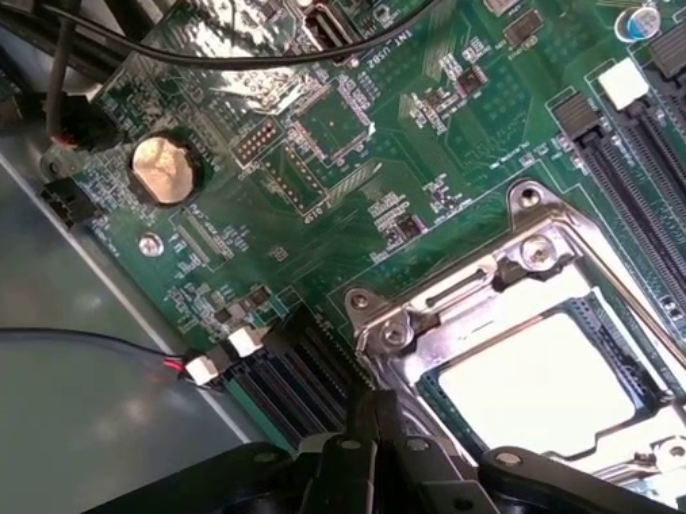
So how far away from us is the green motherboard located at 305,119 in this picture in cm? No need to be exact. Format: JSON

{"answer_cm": 15}

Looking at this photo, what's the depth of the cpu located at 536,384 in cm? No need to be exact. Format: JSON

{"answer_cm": 15}

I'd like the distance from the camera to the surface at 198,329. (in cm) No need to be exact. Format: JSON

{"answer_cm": 18}

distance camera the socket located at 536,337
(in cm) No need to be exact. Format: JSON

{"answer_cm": 14}

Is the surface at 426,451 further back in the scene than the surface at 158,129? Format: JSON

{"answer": false}

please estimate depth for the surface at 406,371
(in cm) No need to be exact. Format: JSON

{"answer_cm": 16}

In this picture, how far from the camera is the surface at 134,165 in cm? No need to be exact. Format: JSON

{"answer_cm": 16}

